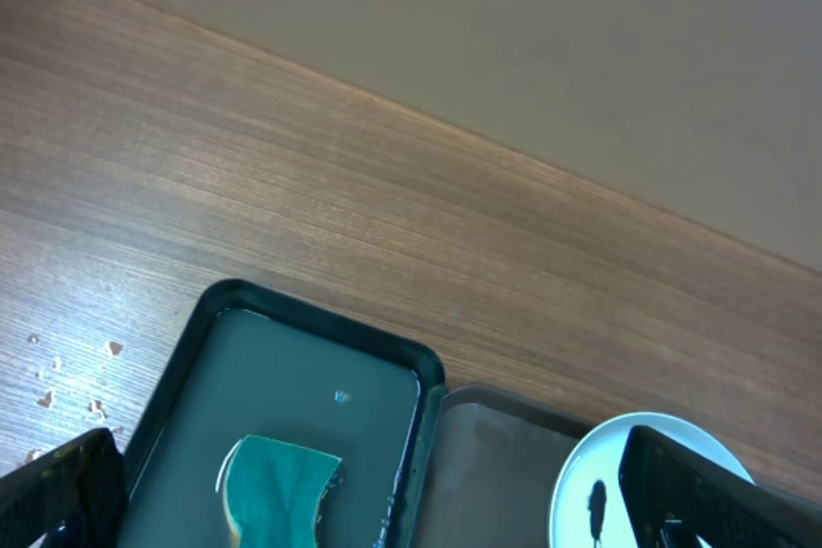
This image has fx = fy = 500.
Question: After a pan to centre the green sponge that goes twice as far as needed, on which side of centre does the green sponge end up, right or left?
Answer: right

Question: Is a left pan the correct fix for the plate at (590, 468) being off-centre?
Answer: no

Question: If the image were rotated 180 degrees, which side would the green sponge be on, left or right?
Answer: right

